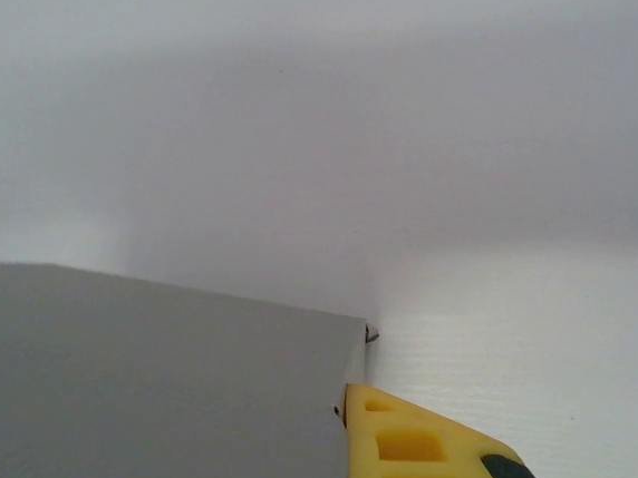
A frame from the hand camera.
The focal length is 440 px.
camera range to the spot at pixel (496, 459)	62mm
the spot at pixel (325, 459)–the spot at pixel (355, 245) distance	154mm
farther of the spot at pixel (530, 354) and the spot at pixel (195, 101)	the spot at pixel (195, 101)
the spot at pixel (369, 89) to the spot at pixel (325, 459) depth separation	164mm
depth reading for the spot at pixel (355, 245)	214mm
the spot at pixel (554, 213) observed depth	191mm
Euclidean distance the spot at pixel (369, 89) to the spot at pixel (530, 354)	150mm
